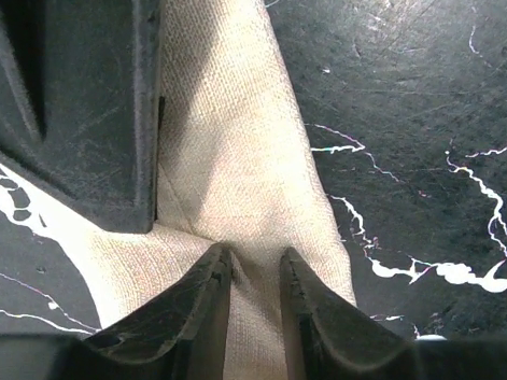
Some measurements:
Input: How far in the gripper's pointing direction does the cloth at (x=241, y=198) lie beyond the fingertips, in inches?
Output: 0.4
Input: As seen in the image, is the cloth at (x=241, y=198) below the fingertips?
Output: no
